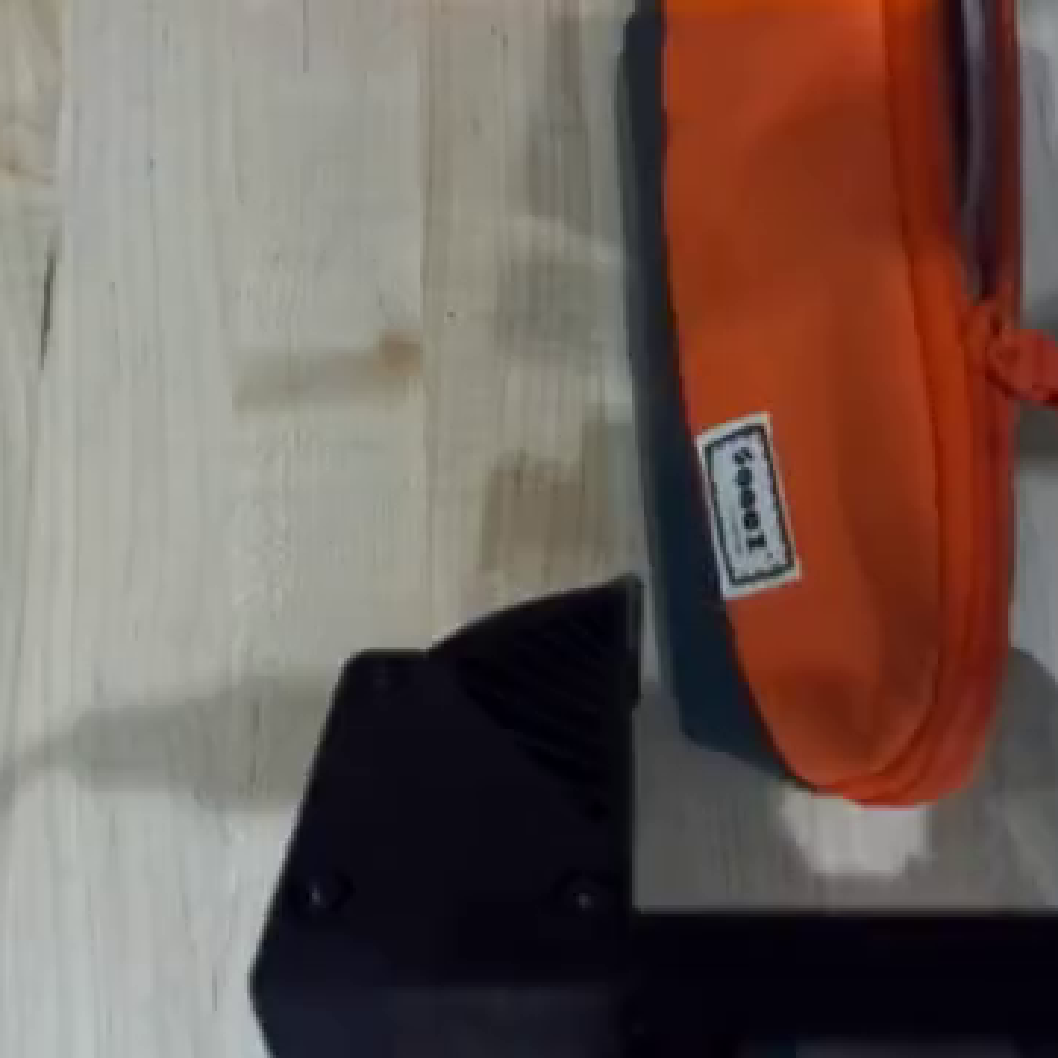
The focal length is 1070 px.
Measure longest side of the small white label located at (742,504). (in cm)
3.6 centimetres.
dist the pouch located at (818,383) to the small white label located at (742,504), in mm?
32 millimetres.
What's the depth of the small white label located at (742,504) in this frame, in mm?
227 millimetres.
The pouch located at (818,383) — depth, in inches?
8.2 inches.
